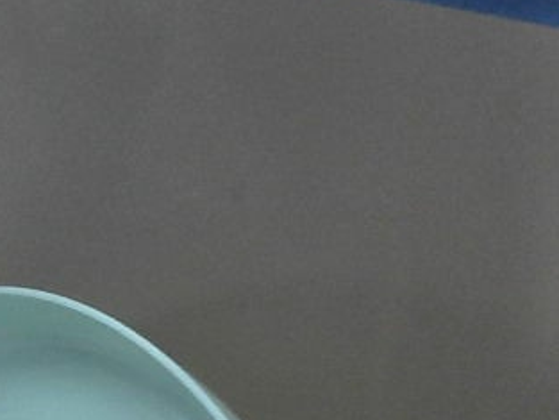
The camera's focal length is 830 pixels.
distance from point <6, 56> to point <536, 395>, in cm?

Approximately 18.8 cm.

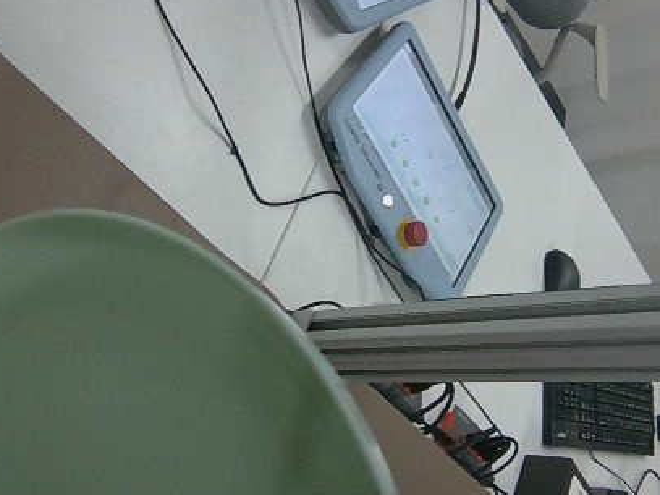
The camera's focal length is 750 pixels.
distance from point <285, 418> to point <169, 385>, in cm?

Approximately 3.8 cm.

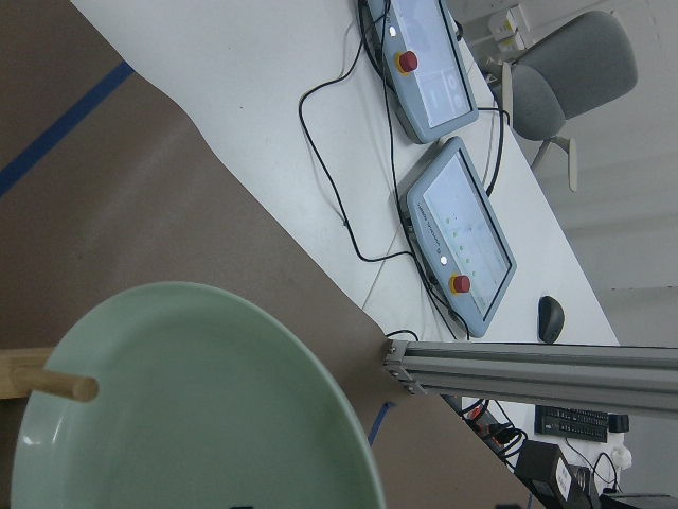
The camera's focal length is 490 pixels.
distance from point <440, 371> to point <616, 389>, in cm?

Approximately 15.9 cm.

